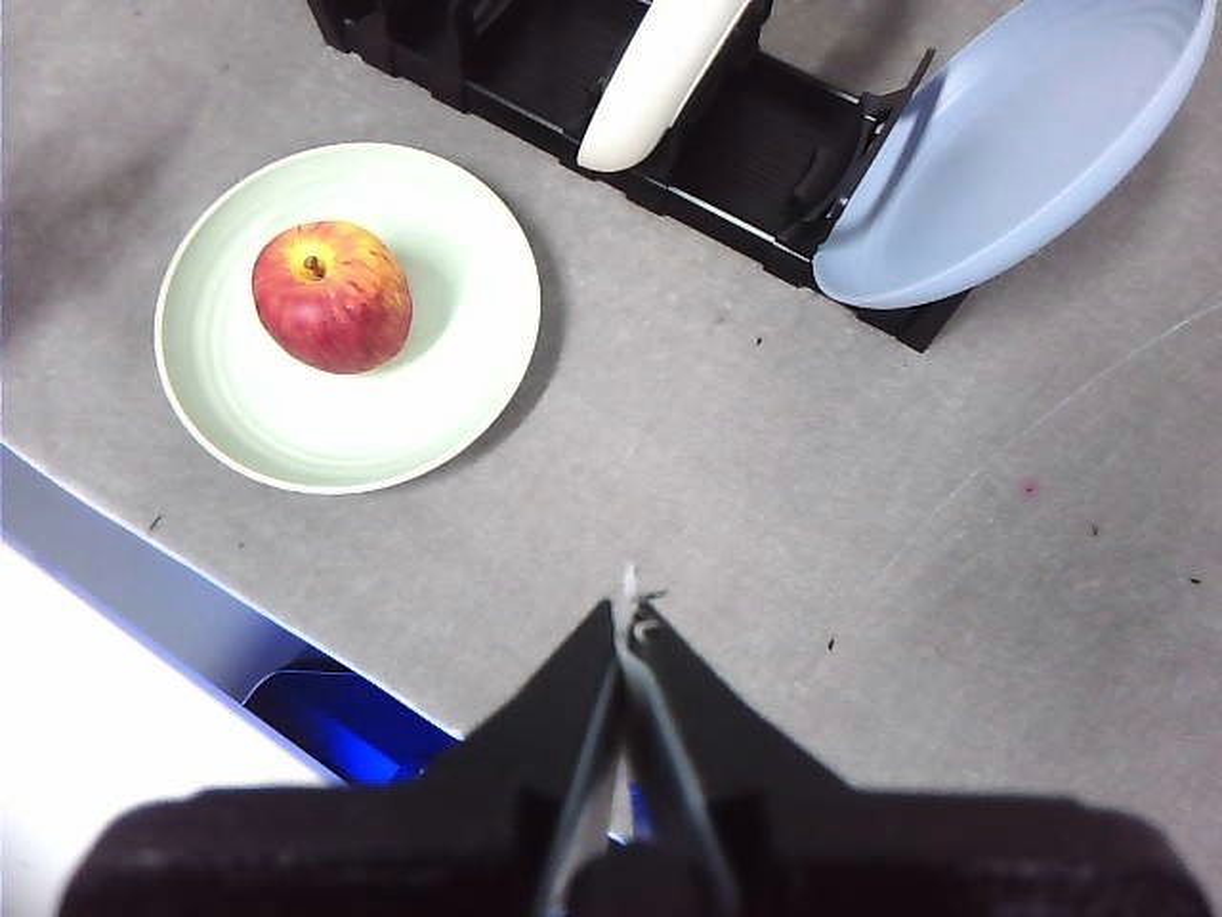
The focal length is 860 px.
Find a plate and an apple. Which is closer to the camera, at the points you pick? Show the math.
Plate: at (457, 304), depth ~ 46.8 cm
Apple: at (331, 293), depth ~ 40.0 cm
Depths: 40.0 < 46.8
Closer: apple
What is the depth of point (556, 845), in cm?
7.5
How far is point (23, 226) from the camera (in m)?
0.487
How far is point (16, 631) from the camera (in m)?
0.422
